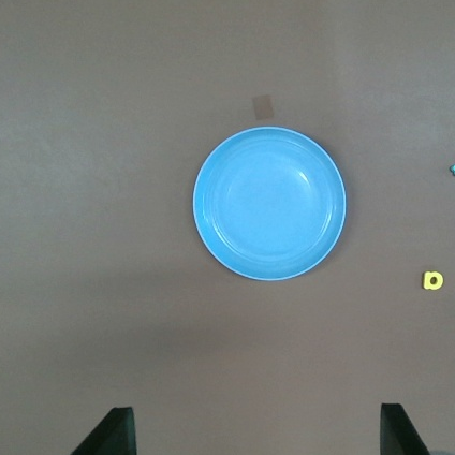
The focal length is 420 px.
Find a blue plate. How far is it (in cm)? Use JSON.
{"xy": [269, 203], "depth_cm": 55.5}
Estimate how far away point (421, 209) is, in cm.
55.7
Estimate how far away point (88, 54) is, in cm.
53.2
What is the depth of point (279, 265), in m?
0.560
